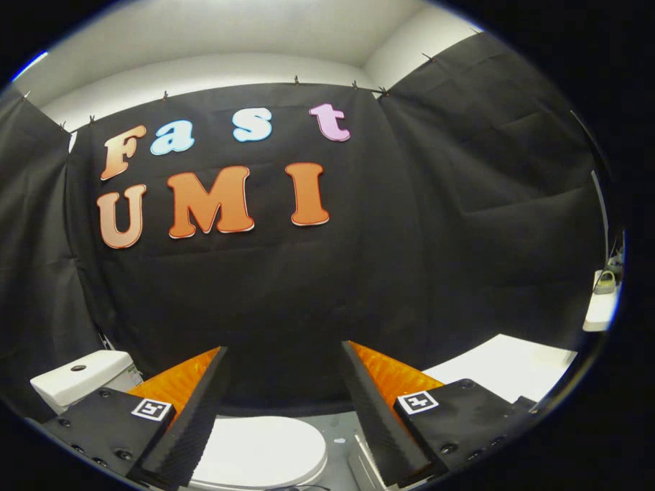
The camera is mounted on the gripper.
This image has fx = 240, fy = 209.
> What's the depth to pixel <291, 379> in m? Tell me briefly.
Roughly 0.976 m from the viewpoint.
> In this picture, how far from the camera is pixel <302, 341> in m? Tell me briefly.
Roughly 0.993 m from the viewpoint.
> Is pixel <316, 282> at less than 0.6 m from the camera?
no
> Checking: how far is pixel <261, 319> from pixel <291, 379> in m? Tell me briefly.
About 0.404 m.
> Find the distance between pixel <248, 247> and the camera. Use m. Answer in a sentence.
It's 0.968 m away.
